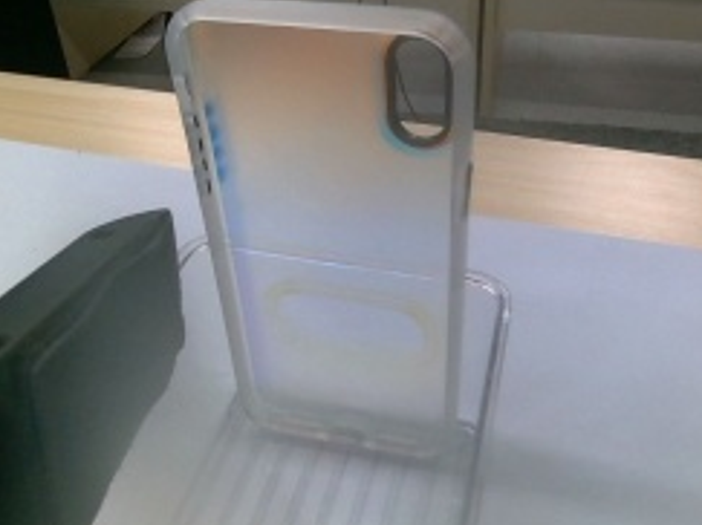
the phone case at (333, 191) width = 74mm
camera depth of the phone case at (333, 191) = 167mm
